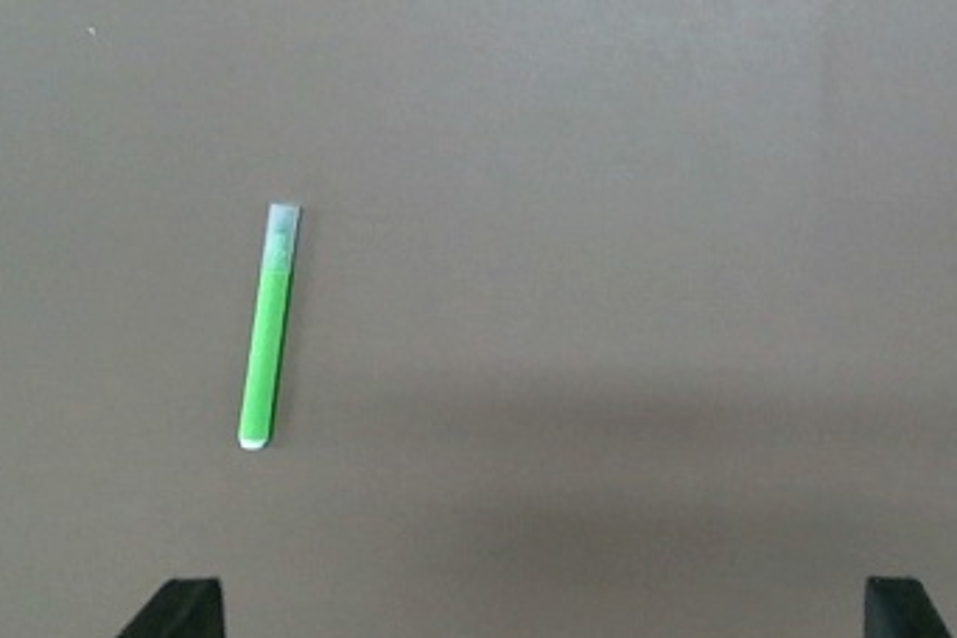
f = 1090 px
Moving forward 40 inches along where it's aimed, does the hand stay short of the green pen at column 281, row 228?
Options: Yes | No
No
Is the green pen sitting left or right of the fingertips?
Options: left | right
left
